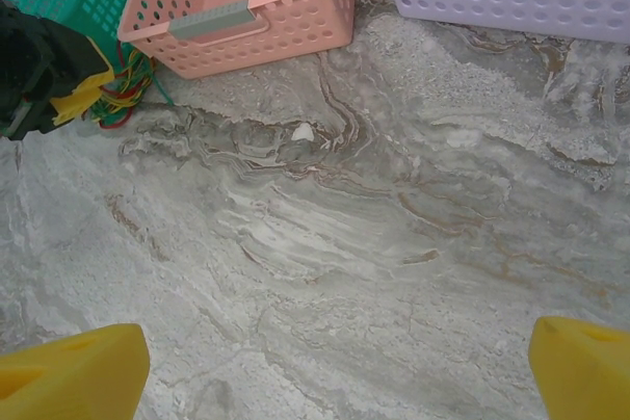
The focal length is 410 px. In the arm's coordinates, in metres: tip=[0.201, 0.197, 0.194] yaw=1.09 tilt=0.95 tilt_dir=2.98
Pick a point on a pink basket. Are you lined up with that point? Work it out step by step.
Pink basket: pixel (251, 4)
Going straight down, the gripper lands at: (457, 362)
Gap right in the picture ≈ -0.105 m
Gap up in the picture ≈ 0.251 m
Picture right, in the arm's axes = (cos(yaw), sin(yaw)) = (cos(1.09), sin(1.09)) = (0.462, 0.887)
Picture up, in the arm's axes = (-sin(yaw), cos(yaw)) = (-0.887, 0.462)
Move = gap right × picture right + gap up × picture up = -0.105 × (0.462, 0.887) + 0.251 × (-0.887, 0.462) = (-0.271, 0.023) m
New position = tip + move = (0.201, 0.197) + (-0.271, 0.023) = (-0.070, 0.220) m
Distance to move = √((-0.271)² + 0.023²) = 0.272 m
Lined up (within 0.02 m)? 0.272 ≥ 0.02, so no
